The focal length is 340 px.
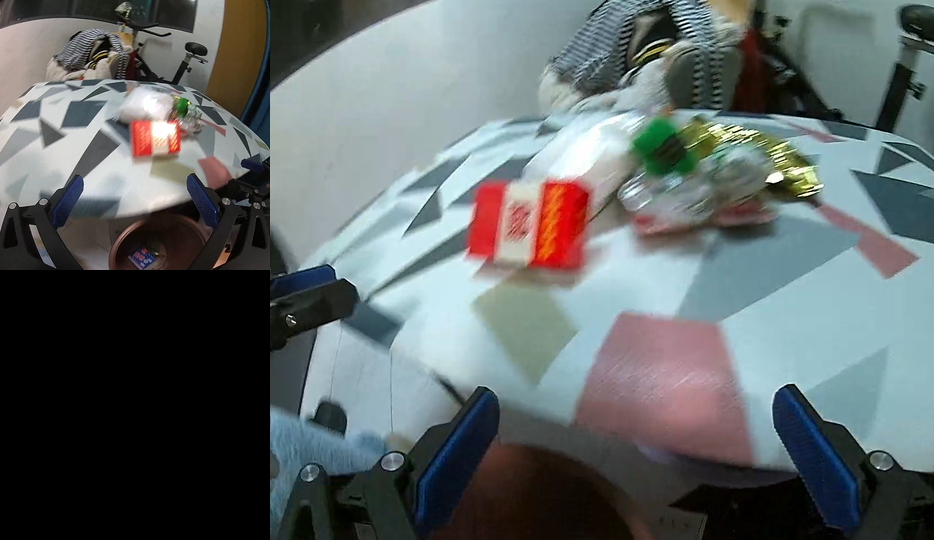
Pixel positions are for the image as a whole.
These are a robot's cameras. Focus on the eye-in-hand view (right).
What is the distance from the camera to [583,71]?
2.974ft

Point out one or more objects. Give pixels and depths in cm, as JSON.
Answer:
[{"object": "box", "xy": [528, 231], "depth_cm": 21.8}]

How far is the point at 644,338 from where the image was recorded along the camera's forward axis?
17.1cm

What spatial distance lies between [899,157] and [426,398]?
1.103 meters

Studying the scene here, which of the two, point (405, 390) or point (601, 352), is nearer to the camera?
point (601, 352)

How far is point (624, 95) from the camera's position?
805 millimetres

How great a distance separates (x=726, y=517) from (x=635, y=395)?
45.6 cm

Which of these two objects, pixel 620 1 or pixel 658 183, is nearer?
pixel 658 183

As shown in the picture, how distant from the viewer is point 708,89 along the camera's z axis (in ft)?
2.359

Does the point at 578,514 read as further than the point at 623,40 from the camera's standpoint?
No

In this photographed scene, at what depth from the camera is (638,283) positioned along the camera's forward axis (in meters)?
0.206

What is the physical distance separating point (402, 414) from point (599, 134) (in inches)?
34.22

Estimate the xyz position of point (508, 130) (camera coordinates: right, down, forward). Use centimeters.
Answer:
(-19.9, -29.1, 65.4)

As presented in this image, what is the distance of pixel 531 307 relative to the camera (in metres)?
0.207

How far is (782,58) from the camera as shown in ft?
2.894

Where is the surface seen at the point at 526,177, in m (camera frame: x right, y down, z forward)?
(-0.070, -0.085, 0.301)

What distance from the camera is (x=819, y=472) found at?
0.207 feet

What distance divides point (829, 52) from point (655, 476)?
4.914ft
